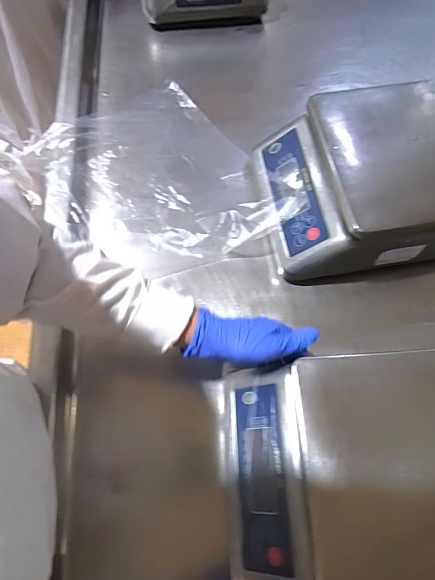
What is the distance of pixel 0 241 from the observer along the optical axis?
282 mm

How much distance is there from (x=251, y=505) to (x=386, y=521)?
133mm

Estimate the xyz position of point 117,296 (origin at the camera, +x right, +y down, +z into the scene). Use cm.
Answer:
(-9.2, 0.8, 34.0)

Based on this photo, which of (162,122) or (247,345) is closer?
(247,345)

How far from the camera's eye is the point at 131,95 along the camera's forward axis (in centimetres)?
65.1

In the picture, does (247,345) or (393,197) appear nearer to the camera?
(247,345)

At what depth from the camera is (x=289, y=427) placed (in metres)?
0.36

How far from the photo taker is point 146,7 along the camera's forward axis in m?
0.70

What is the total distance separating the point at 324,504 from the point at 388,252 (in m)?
0.33

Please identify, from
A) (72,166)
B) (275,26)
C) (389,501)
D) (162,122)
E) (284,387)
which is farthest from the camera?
(275,26)

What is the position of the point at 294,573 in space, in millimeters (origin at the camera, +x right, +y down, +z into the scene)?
(73, 270, 315)

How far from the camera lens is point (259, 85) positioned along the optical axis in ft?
2.34

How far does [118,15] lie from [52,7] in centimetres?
11.8

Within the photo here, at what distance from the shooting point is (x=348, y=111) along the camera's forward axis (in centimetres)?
50.9

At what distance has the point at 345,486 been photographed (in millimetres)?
327

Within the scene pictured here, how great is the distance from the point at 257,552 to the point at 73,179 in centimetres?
52.1

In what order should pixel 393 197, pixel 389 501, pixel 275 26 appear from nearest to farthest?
pixel 389 501, pixel 393 197, pixel 275 26

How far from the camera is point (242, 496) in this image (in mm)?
372

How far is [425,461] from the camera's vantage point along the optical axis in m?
0.32

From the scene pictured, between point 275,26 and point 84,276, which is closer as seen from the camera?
point 84,276

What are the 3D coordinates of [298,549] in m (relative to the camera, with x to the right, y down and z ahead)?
(0.078, 0.249, 0.320)

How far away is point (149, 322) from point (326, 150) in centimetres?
32.9

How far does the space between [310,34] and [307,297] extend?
0.56 metres
